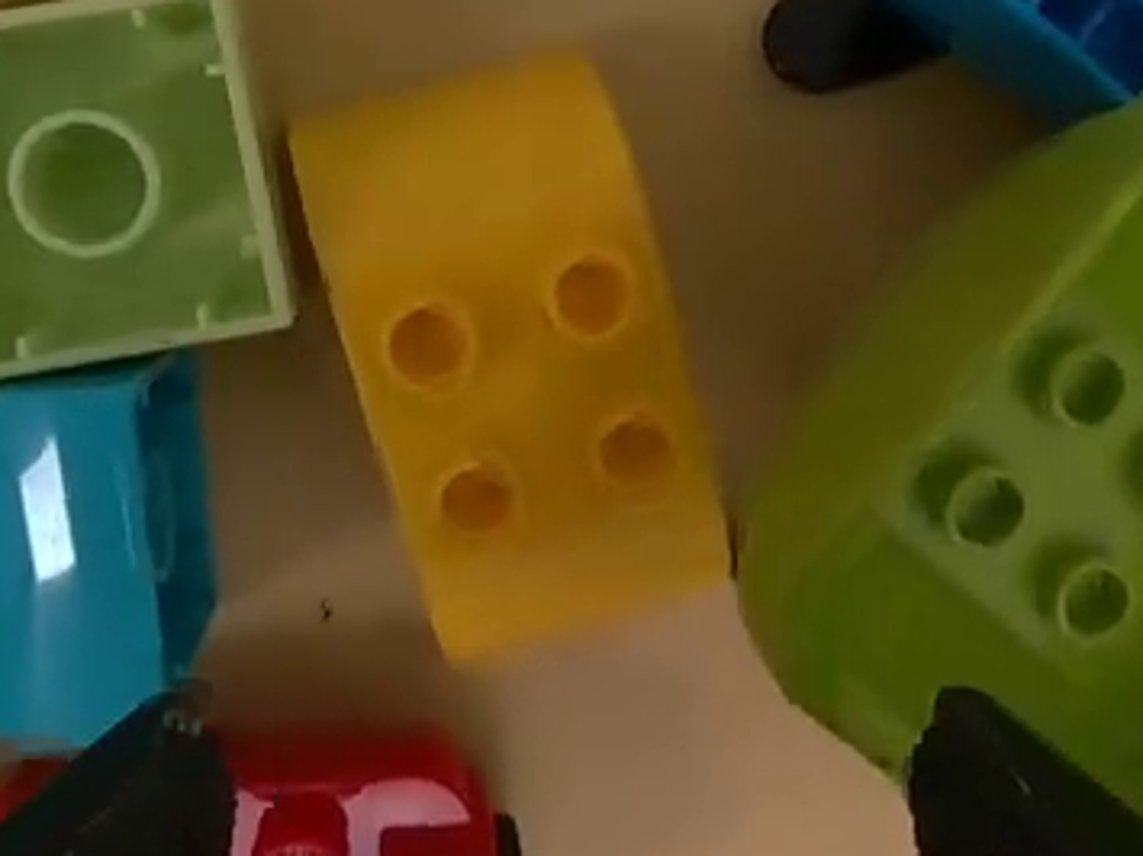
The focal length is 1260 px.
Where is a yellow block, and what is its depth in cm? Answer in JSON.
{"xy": [526, 355], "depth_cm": 12.4}
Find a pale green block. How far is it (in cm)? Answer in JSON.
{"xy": [82, 178], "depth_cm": 11.9}
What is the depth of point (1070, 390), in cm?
13.3
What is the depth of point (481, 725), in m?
0.151
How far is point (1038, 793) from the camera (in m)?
0.074
